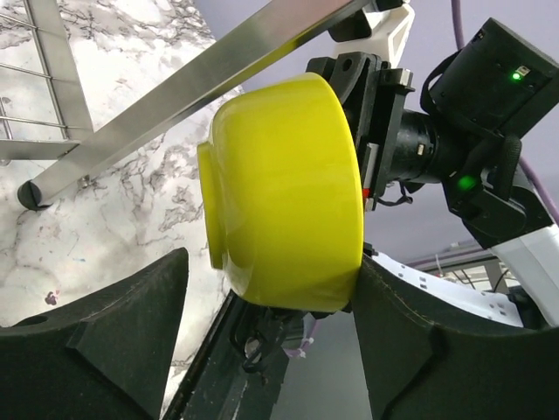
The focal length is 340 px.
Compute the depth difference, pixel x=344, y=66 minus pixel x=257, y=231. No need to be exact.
Approx. 9cm
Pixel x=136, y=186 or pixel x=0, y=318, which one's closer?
Pixel x=0, y=318
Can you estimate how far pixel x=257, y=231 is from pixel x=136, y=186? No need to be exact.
Approx. 26cm
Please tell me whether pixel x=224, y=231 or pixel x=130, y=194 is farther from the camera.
Pixel x=130, y=194
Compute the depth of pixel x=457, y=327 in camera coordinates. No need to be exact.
Approx. 7cm
